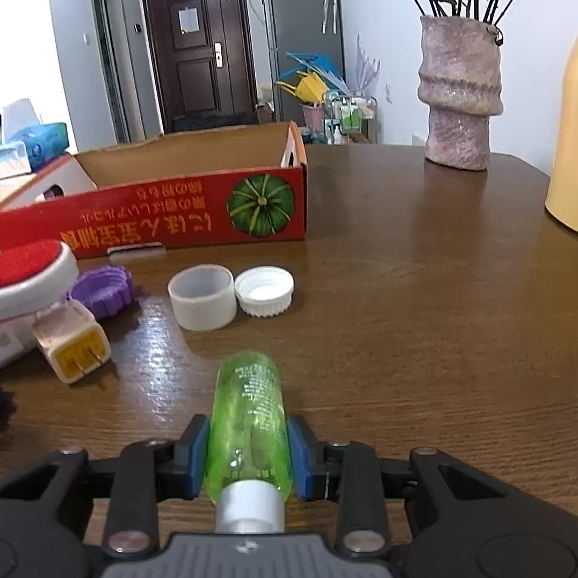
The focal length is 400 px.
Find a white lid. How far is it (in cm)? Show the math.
Pixel: (263, 289)
Edges: (235, 291), (293, 291)
Apparent size = 293 − 235 = 58 px
Physical size ≈ 3.9 cm
Depth = focal length × physical size / apparent size = 400 × 3.9 / 58 = 26.9 cm
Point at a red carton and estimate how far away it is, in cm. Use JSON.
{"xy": [221, 185], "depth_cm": 32.2}
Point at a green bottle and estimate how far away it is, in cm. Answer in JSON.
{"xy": [248, 467], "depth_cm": 11.1}
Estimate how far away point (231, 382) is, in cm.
14.5
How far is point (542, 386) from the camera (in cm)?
19.4
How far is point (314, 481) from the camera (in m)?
0.095
